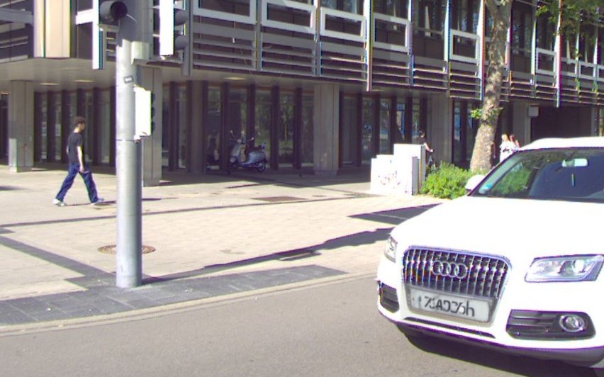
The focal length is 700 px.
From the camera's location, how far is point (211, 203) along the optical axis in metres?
14.9

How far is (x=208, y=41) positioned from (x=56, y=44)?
3.77 meters

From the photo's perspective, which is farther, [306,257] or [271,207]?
[271,207]

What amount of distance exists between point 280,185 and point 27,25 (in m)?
7.73

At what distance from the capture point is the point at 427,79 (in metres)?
27.3

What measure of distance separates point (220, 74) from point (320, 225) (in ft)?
34.2

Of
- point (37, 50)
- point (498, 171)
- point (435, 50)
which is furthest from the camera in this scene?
point (435, 50)

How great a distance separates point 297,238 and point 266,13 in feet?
32.7

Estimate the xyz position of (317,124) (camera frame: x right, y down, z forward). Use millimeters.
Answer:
(529, -2125, 24150)

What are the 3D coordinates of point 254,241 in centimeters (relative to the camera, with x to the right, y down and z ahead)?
(-72, 76, 1062)

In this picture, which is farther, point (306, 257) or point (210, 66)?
point (210, 66)

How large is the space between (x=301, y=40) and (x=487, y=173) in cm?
1448

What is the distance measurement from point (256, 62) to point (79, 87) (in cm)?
1175

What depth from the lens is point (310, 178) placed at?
22081 millimetres

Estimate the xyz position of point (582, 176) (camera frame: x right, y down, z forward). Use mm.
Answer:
(2686, -117, 6872)

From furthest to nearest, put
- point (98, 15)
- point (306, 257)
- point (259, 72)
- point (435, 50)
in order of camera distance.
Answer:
point (435, 50), point (259, 72), point (306, 257), point (98, 15)

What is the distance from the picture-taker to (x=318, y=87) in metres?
24.0

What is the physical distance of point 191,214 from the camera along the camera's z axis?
43.1 ft

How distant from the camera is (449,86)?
2658 centimetres

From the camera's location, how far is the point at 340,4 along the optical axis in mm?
23506

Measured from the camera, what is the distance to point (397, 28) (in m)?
25.8

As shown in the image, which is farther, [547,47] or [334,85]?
[547,47]

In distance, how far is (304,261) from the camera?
9248mm
